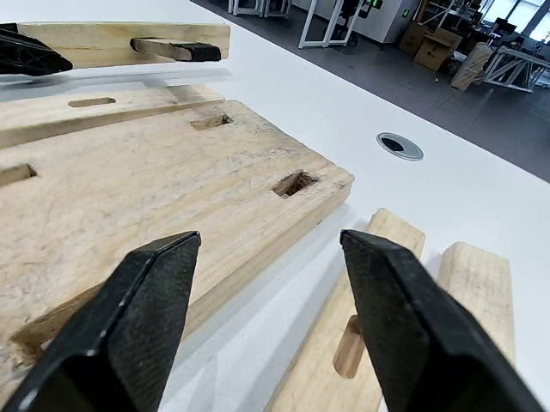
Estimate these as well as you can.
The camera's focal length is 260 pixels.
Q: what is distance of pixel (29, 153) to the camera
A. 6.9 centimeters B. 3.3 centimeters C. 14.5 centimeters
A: C.
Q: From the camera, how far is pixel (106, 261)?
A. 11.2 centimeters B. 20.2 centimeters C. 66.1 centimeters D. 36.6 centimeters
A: A.
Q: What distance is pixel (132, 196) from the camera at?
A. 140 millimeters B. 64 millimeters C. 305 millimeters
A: A.
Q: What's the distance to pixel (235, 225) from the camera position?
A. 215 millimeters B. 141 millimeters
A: B.
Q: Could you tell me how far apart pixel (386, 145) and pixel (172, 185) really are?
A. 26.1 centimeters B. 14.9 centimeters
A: A.
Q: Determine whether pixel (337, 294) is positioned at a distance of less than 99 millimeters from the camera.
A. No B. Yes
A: A.
